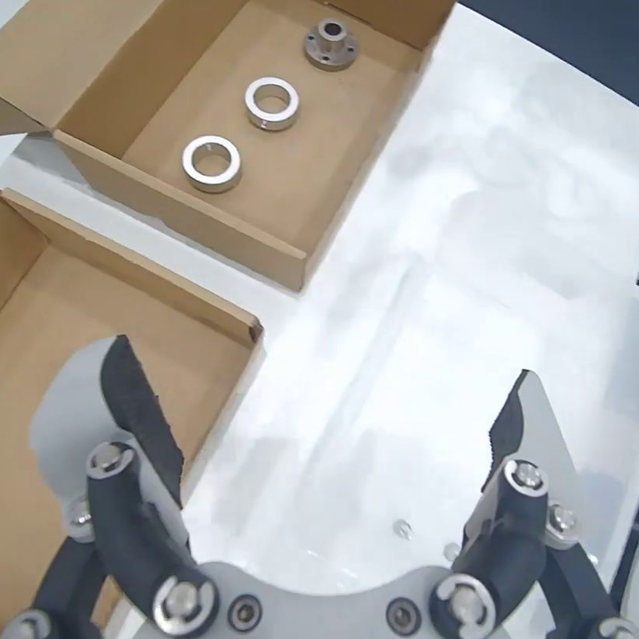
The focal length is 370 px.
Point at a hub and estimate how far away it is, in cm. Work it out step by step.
Location: (330, 45)
Edges: (313, 28), (351, 65)
Size in pixels = √((351 - 313)² + (65 - 28)²) = 53 px
Real size ≈ 5.0 cm
Distance from the camera = focal length · real size / size in pixels = 370 · 5.0 / 53 = 34.9 cm
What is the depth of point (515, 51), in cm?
41.2
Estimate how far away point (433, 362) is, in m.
0.331
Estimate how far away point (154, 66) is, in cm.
31.8
